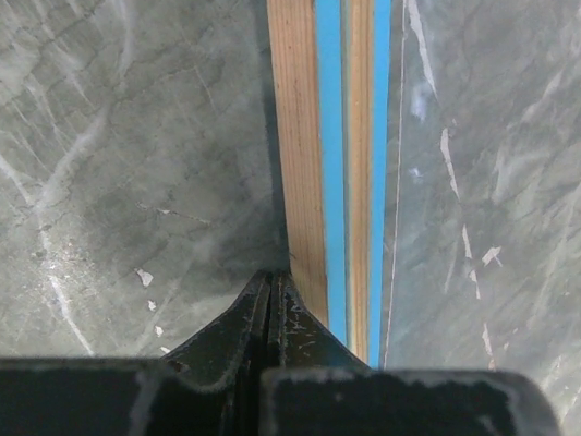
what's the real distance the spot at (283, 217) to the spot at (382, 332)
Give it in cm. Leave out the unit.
7.1

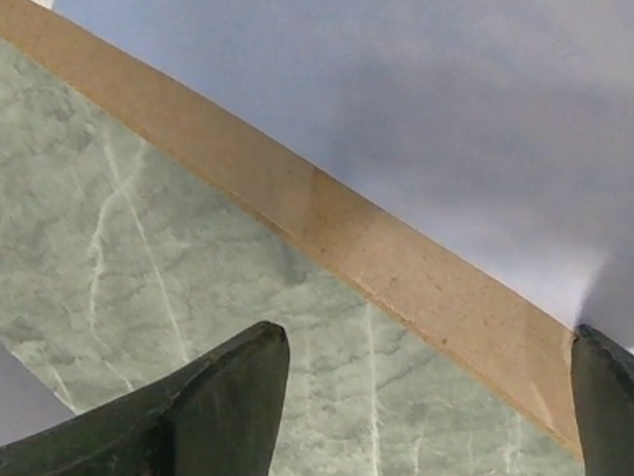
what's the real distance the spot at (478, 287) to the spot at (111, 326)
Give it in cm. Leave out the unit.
10.1

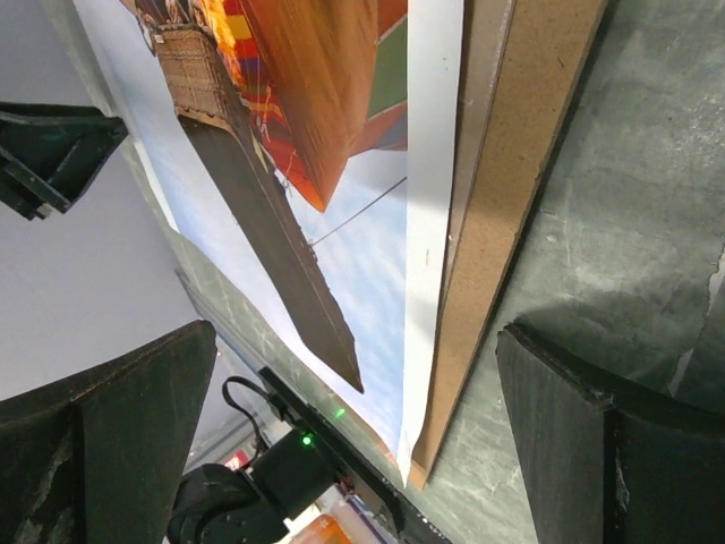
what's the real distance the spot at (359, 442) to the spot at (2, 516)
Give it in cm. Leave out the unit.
33.7

